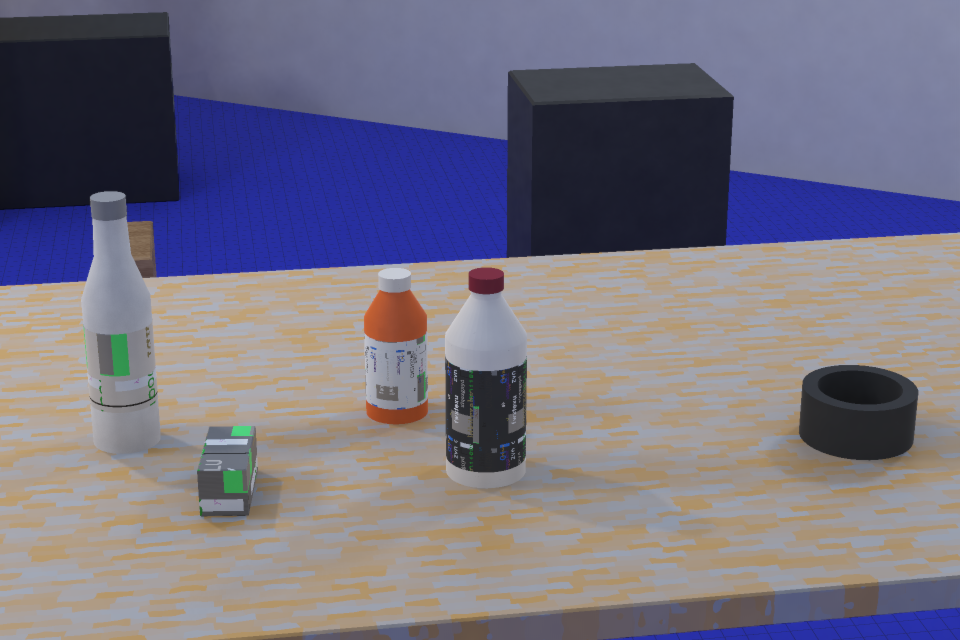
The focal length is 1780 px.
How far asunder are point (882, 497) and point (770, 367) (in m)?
0.285

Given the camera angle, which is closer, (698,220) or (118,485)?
(118,485)

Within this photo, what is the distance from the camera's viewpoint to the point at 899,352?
5.927 feet

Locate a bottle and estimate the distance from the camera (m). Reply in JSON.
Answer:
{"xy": [486, 387], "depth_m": 1.491}

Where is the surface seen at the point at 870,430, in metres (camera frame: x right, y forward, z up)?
(0.344, 1.566, -0.097)

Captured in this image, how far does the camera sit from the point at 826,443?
1.586 metres

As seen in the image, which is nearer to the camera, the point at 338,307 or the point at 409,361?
the point at 409,361

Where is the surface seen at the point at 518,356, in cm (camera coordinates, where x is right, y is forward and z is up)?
(3.2, 149.5, -3.1)

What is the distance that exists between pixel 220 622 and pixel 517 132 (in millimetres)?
1652

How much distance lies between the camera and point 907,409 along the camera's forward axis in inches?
61.95

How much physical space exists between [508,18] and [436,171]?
48.7cm

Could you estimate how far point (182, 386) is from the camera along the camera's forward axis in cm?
172.7

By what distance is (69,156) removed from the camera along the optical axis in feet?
14.114

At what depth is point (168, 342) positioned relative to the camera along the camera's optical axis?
1.831 m

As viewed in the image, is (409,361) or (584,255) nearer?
(409,361)

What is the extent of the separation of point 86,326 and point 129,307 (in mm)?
46

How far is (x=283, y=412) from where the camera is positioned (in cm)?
167.1

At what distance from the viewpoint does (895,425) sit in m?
1.571
